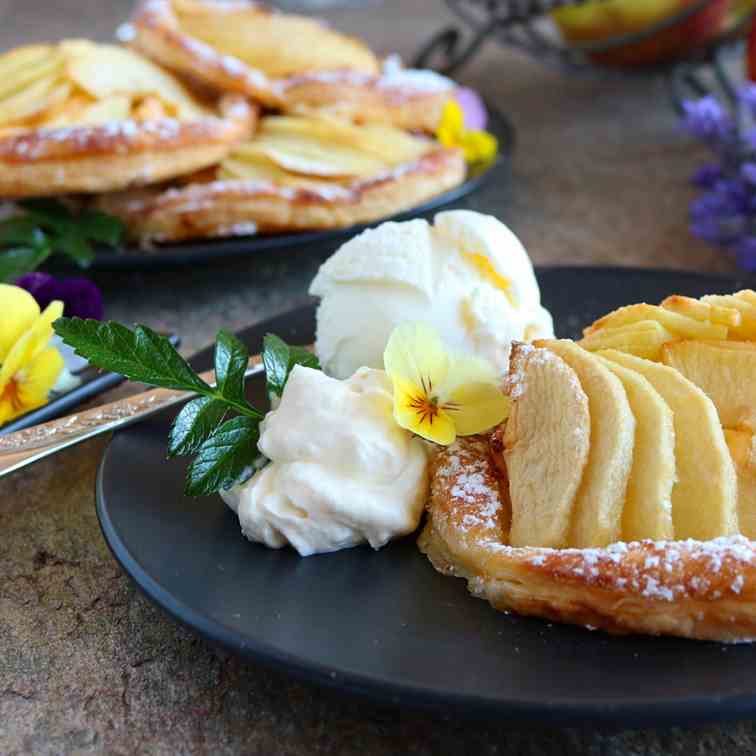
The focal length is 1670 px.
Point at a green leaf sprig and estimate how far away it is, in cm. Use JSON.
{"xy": [211, 406], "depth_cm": 41.2}
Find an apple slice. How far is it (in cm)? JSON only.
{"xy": [603, 449], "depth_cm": 37.4}
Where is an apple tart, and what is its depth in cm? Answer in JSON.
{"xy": [295, 182], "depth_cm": 56.4}
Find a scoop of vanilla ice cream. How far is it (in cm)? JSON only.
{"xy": [428, 290], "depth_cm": 43.7}
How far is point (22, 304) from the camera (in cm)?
46.4
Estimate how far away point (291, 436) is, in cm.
39.5
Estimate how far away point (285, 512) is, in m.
0.387
